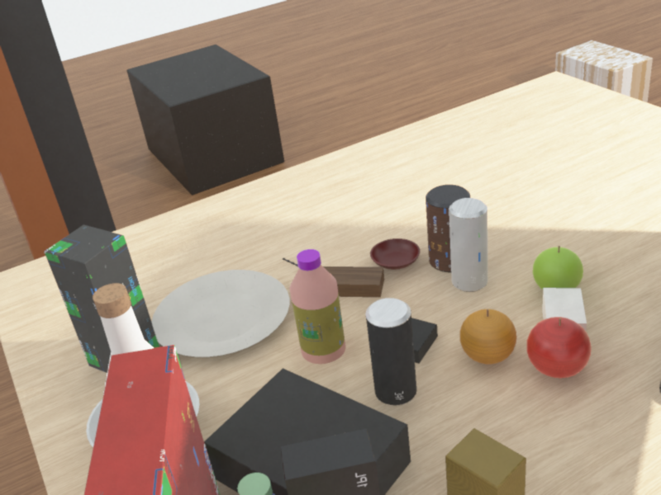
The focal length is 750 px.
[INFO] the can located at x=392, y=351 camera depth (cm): 87.8
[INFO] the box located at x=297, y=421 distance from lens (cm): 84.5
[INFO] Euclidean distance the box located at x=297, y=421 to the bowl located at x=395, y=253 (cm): 42.9
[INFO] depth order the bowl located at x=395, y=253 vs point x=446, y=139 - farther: point x=446, y=139
